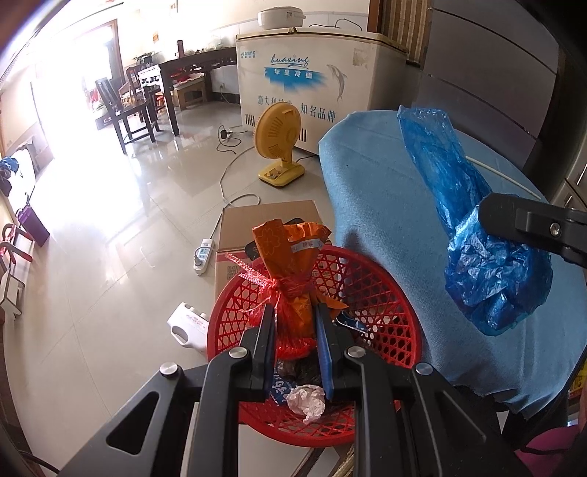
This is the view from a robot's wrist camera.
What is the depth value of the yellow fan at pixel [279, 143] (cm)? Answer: 112.6 cm
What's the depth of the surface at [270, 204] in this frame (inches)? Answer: 21.1 in
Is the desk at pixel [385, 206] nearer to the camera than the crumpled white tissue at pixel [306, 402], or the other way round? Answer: the crumpled white tissue
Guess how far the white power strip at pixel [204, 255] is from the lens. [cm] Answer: 92.2 cm
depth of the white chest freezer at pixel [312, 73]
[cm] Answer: 97.0 cm
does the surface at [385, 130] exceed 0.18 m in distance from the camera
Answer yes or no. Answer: yes
